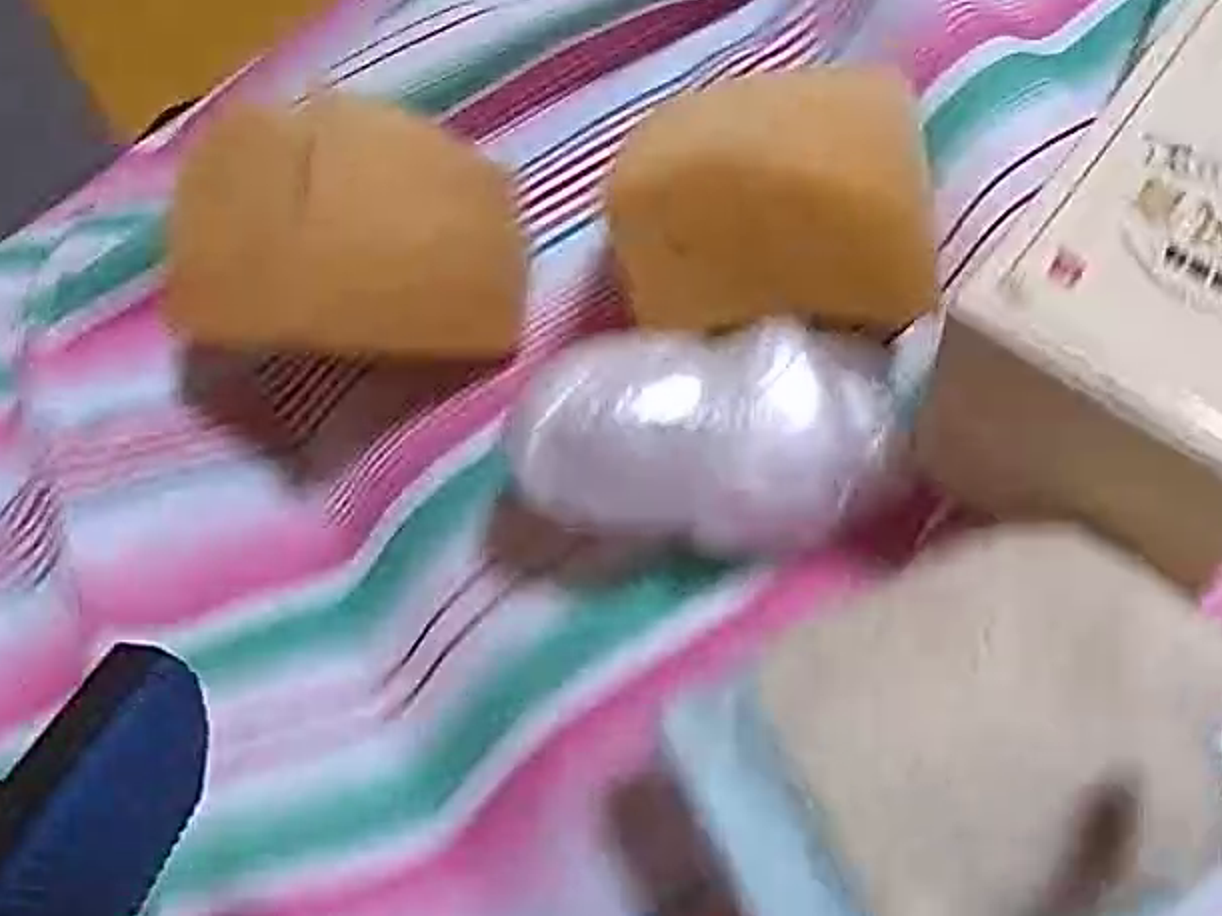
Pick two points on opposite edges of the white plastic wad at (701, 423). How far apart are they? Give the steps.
Actual size ≈ 3.6 cm
Endpoints: (696, 336), (710, 557)
Size in pixels = sqrt((710 - 696)^2 + (557 - 336)^2) = 221 px
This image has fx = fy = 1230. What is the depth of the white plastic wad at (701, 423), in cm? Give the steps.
Depth = focal length * actual size / size in pixels = 1230 * 3.6 / 221 = 20.0 cm
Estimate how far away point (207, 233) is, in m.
0.251
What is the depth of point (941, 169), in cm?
25.5
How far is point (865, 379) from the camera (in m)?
0.200
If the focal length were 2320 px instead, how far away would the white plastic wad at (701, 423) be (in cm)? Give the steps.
Depth = focal length * actual size / size in pixels = 2320 * 3.6 / 221 = 37.8 cm
